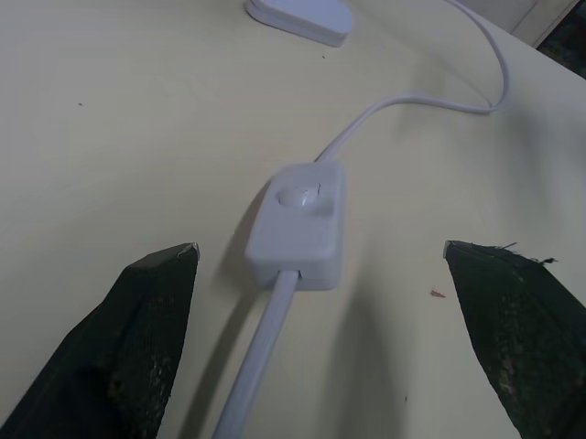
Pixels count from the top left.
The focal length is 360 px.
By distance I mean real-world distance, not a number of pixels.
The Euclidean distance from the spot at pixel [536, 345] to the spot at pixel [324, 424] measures 6.0 centimeters.
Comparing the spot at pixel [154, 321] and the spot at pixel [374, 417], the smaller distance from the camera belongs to the spot at pixel [154, 321].
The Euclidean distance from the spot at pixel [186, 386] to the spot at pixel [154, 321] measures 3.2 centimeters.
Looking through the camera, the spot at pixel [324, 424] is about 10.0 centimeters away.
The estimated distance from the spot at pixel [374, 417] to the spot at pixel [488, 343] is 4.5 centimeters.
